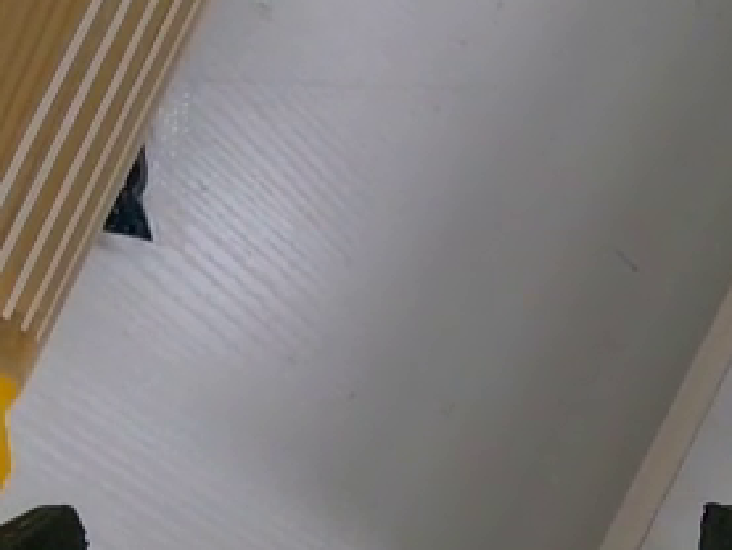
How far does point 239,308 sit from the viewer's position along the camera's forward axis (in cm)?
29.8

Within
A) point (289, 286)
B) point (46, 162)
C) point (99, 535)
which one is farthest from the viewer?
point (289, 286)

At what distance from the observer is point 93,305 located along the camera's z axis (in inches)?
11.04

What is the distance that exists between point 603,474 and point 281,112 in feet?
0.534

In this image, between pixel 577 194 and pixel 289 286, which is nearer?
pixel 289 286

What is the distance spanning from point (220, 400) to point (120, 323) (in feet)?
0.115

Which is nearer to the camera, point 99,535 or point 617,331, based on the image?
point 99,535

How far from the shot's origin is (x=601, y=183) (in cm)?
35.6

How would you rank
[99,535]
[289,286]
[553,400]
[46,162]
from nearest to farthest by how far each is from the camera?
1. [46,162]
2. [99,535]
3. [289,286]
4. [553,400]

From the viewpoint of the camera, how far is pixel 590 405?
1.147ft

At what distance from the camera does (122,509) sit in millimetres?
280

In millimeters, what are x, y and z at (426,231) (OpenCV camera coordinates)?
(19, -13, 326)

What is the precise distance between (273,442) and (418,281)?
0.068m

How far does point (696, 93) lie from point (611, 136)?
43mm

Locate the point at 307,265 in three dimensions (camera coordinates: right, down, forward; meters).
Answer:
(-0.017, -0.002, 0.308)

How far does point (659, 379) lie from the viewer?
1.193ft

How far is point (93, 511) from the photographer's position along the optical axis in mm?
277

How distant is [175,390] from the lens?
0.289 m

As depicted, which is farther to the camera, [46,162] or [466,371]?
[466,371]

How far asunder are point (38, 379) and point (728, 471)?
0.194 meters

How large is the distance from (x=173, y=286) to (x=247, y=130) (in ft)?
0.162

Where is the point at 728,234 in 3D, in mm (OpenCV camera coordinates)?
(134, -15, 380)

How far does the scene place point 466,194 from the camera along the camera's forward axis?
33.2 cm
